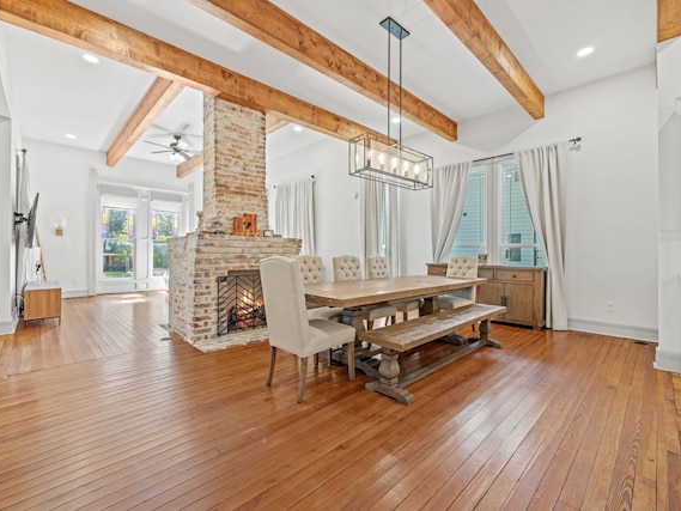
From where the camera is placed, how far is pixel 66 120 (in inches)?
218

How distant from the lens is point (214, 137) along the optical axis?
3.95m

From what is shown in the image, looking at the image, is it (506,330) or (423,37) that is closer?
(423,37)

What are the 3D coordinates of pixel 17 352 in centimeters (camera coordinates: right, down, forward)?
(-324, 97, 316)

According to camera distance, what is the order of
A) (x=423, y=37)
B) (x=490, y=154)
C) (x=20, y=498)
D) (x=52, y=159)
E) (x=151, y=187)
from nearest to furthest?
1. (x=20, y=498)
2. (x=423, y=37)
3. (x=490, y=154)
4. (x=52, y=159)
5. (x=151, y=187)

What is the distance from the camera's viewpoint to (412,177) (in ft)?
11.2

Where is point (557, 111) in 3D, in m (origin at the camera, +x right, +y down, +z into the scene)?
(3.00, -1.99, 4.43)

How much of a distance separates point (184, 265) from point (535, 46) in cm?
465

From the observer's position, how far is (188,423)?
197 centimetres

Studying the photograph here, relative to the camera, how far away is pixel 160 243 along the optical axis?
837 centimetres

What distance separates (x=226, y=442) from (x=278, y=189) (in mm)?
6951

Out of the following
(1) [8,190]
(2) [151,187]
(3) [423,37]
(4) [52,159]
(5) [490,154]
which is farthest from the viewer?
(2) [151,187]

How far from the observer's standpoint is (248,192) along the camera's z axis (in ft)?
14.0

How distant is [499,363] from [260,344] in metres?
2.53

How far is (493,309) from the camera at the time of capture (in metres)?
3.62

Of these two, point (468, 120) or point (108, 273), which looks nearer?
point (468, 120)

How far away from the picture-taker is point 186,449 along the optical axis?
1712 millimetres

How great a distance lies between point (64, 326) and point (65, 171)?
4462mm

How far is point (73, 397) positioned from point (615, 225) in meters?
5.79

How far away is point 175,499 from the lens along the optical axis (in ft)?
4.48

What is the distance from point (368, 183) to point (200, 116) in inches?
123

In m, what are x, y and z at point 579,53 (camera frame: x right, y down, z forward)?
(2.65, -2.24, 3.54)

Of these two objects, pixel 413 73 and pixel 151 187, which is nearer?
pixel 413 73
